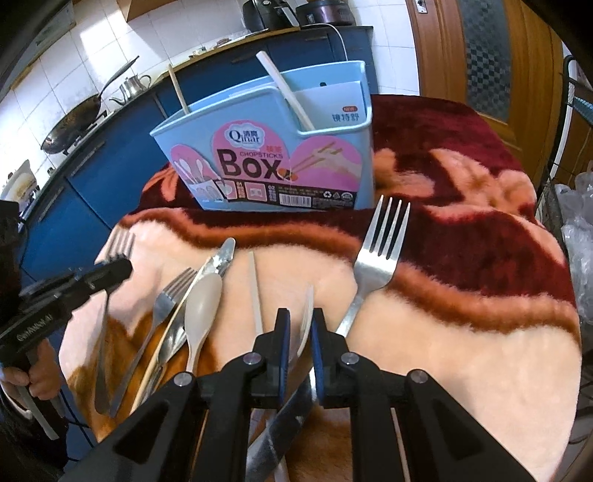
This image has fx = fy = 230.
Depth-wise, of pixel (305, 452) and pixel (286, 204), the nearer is pixel (305, 452).
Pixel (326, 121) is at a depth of 16.8 centimetres.
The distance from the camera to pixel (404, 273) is 12.9 centimetres.
